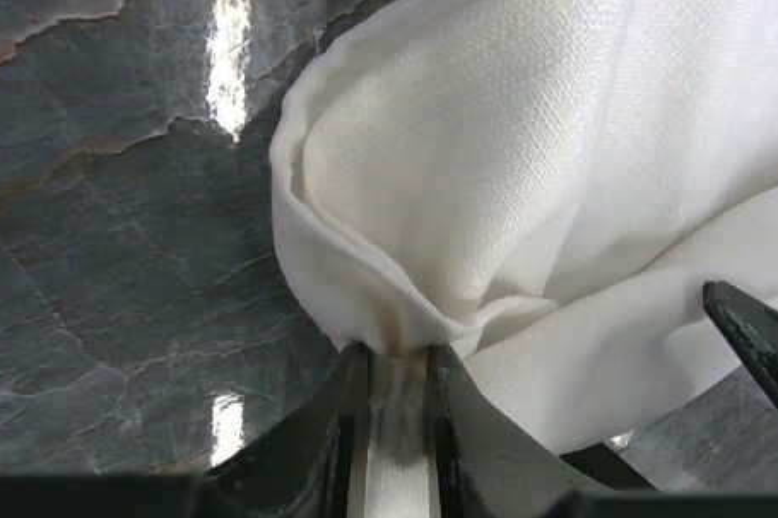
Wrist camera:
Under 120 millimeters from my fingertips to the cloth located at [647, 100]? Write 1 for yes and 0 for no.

1

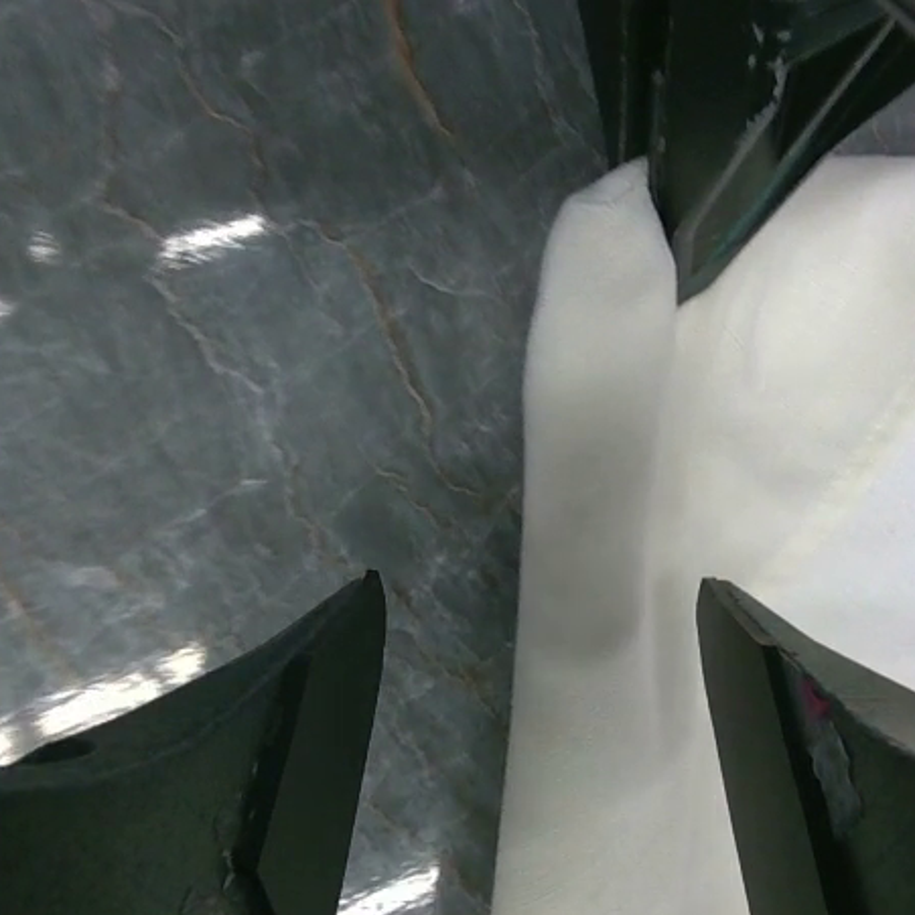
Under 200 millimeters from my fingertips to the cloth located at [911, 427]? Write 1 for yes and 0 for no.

1

